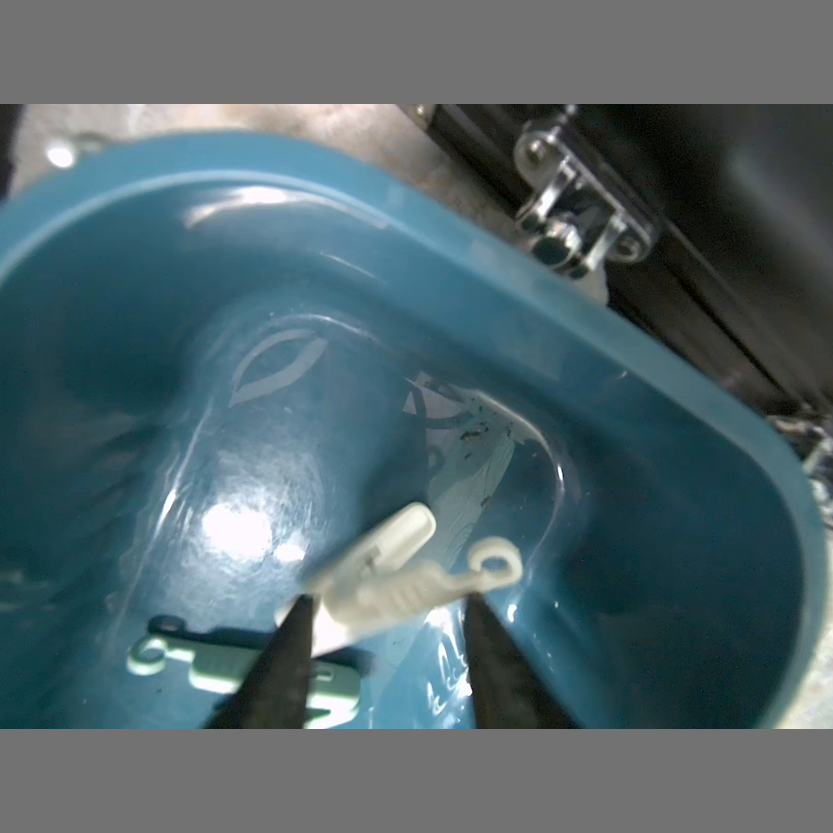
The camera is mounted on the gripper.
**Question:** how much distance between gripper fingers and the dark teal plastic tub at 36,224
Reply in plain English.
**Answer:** Distance from the fingertips to the dark teal plastic tub at 36,224: 10.0 centimetres.

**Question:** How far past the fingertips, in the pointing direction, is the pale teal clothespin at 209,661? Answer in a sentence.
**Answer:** Moving straight along its axis, the tool tip reaches the level of the pale teal clothespin at 209,661 after 1.0 centimetres.

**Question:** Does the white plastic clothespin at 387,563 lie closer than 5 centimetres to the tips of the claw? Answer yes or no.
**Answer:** yes

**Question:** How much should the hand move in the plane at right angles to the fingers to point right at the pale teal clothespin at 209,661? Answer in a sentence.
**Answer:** Relative to where the gripper currently aims, the pale teal clothespin at 209,661 lies 6.1 centimetres left and 3.8 centimetres down.

